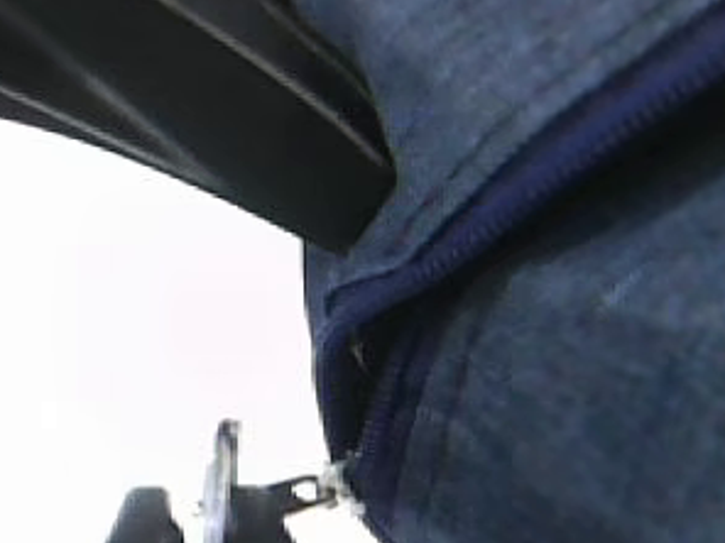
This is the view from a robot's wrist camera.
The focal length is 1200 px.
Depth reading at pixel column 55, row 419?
It's roughly 35.4 centimetres from the lens.
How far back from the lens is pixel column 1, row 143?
Roughly 41.3 centimetres from the viewpoint.
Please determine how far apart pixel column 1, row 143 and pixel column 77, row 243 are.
approx 6.0 centimetres
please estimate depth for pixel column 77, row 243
Its depth is about 38.1 centimetres.
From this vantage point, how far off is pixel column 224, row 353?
It's about 34.4 centimetres away.
